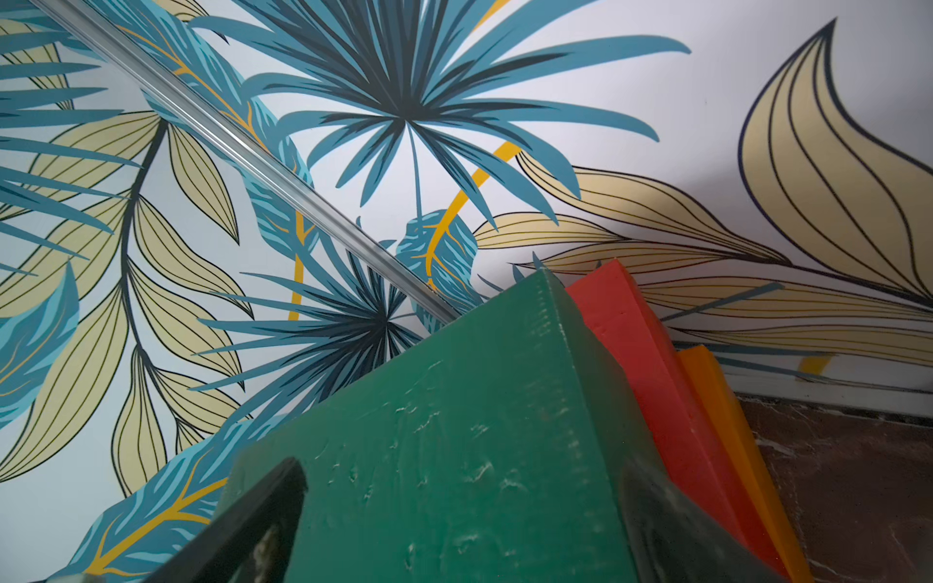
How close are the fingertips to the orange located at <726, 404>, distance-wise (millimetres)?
316
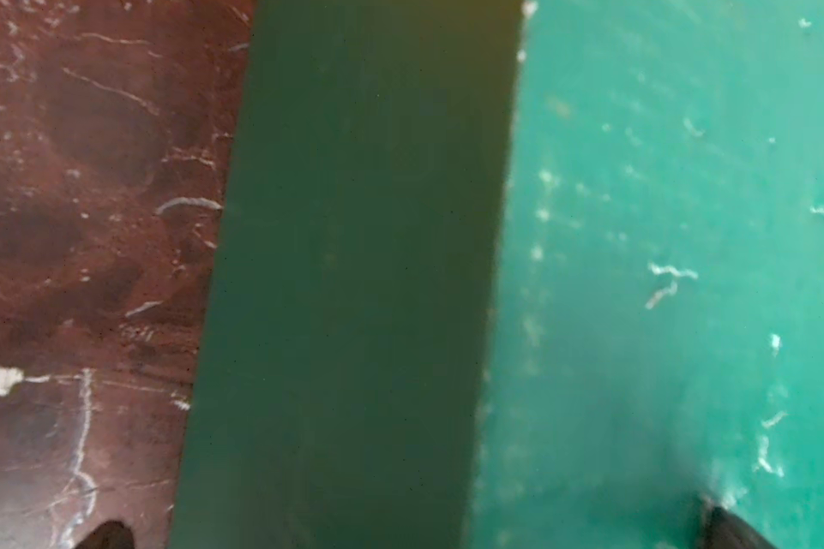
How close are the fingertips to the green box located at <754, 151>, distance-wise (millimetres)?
85
